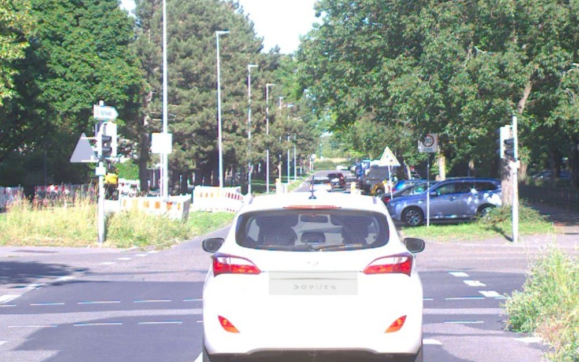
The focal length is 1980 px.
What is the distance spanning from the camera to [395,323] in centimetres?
1491

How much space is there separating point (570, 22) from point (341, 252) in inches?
1764

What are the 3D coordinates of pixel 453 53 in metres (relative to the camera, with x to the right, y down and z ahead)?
(4.56, -3.52, 55.13)

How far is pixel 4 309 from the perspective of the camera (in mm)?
25406

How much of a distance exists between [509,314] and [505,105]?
33.8 m

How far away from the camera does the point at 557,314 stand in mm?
20356

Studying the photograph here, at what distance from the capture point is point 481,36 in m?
57.3

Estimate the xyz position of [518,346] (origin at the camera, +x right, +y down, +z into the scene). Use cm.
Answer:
(220, 158, 1896)

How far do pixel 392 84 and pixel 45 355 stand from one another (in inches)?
1575

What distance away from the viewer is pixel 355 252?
49.2 feet

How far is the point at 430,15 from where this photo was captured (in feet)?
188

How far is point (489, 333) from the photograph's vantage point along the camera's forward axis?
2062 centimetres

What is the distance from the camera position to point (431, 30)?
187ft

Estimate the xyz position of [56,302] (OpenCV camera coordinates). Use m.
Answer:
(-3.07, 1.60, 26.19)

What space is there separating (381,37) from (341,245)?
42.5 m

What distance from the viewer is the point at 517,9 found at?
54.8 m

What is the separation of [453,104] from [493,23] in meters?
3.57

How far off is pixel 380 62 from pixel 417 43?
2.21m
